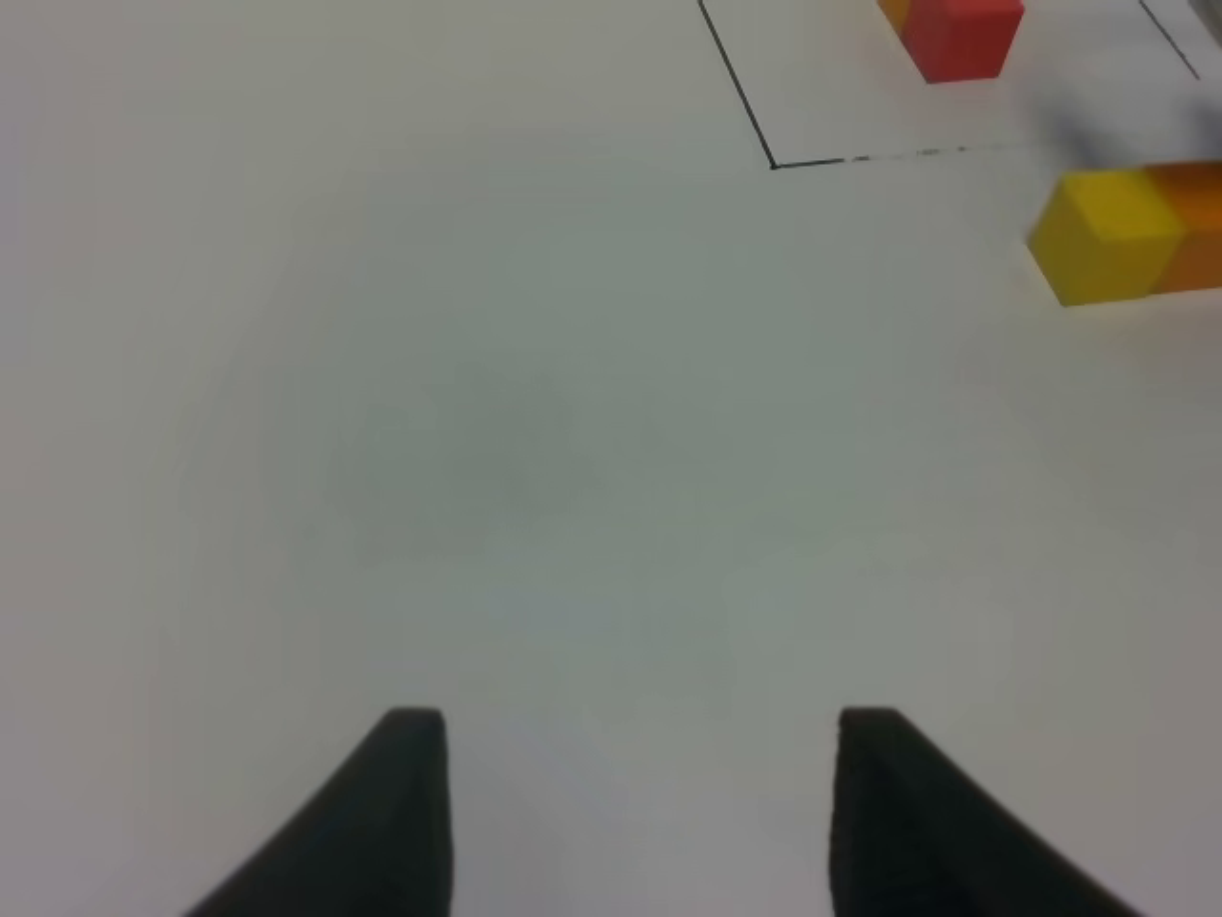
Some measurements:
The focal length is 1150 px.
(1) Up or down in the image: which way must the yellow cube @ (1104,239) move to reach the red cube @ (957,39)?
Solution: up
(2) Which lateral direction should the red cube @ (957,39) be displaced in so that it is horizontally centred in the frame, the camera remaining stationary?
Solution: left
(3) To bring the orange cube @ (1190,186) to the red cube @ (957,39), should the robot move it toward the left or the right side of the image?
Solution: left
(4) with the orange cube @ (1190,186) as reference, is the red cube @ (957,39) up or down in the image
Solution: up
(5) Is the yellow cube @ (1104,239) too wide for gripper fingers that max out at 0.05 meters?
Solution: Yep.
(6) Does the yellow cube @ (1104,239) need moving right or left to be centred horizontally in the frame?
Solution: left
